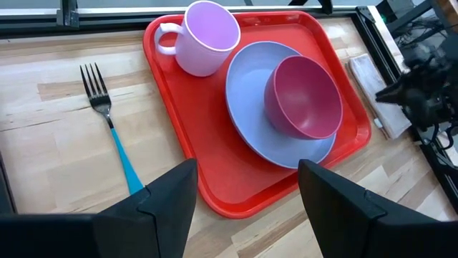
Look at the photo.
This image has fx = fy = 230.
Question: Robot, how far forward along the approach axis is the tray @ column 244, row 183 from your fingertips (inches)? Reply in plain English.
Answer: Along the gripper's pointing direction, the tray @ column 244, row 183 lies ahead of the fingertips by 9.3 inches.

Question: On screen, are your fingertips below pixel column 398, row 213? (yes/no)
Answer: No.

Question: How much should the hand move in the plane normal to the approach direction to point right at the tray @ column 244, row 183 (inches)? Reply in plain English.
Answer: The in-plane displacement from the gripper axis to the tray @ column 244, row 183 amounts to 0.5 inches to the right and 6.2 inches down.

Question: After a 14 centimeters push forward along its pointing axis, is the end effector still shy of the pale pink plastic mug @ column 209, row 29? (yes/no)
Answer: yes

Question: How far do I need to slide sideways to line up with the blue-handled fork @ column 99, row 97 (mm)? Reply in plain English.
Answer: The side offset from the fingertips to the blue-handled fork @ column 99, row 97 works out to 195 millimeters to the left.

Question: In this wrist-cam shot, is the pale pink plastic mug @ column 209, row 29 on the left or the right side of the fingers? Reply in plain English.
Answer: From the hand's current position, the pale pink plastic mug @ column 209, row 29 is to the left.

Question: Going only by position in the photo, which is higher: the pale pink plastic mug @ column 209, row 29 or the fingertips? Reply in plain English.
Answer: In the photo, the pale pink plastic mug @ column 209, row 29 appears higher than the fingertips.

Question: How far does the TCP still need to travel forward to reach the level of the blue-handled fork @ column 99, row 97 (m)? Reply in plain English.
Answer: Along where the gripper points, the separation between its tips and the blue-handled fork @ column 99, row 97 is 0.221 meters.

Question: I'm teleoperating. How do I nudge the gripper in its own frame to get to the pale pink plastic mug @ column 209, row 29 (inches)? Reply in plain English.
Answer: The TCP reaches the pale pink plastic mug @ column 209, row 29 after a tool-frame translation of 1.8 inches to the left, 3.2 inches up and 12.5 inches forward.

